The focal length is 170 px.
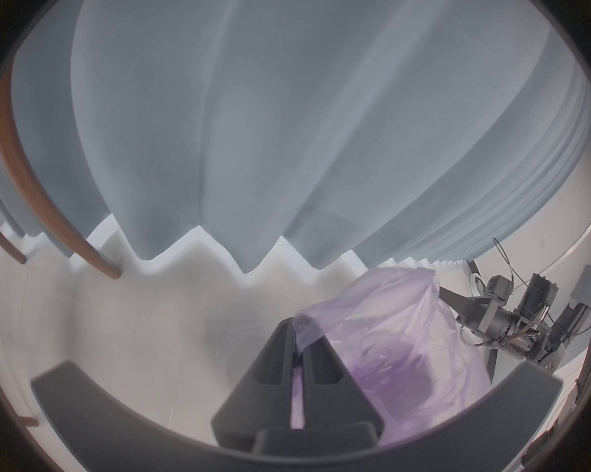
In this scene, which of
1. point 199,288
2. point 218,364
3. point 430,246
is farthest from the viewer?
point 430,246

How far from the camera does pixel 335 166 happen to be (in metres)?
0.244

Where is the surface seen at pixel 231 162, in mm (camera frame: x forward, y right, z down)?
(186, -79, -90)

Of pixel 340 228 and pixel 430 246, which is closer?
pixel 340 228

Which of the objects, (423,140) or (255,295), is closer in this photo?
(423,140)

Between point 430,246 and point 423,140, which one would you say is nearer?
point 423,140

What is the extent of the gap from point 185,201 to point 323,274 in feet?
1.233

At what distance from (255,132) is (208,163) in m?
0.105

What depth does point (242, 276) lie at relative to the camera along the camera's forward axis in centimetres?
35.9

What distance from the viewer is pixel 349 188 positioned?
0.250 m

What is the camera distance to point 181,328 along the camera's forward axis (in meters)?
0.250

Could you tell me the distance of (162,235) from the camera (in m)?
0.253

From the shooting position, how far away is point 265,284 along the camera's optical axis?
1.222 ft

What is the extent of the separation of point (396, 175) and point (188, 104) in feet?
0.888

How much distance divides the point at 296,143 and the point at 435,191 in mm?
335

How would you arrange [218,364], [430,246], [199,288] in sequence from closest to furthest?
1. [218,364]
2. [199,288]
3. [430,246]

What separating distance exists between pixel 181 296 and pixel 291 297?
0.241m

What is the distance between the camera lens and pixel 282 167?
0.150 meters

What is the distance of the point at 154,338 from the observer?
0.705 ft

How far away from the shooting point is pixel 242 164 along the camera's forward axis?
0.585 ft

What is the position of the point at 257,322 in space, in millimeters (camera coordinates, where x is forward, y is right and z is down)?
(320, -80, 182)

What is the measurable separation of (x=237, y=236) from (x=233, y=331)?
19.2 centimetres

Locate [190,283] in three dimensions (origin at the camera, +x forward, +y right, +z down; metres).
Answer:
(0.300, -0.217, 0.099)
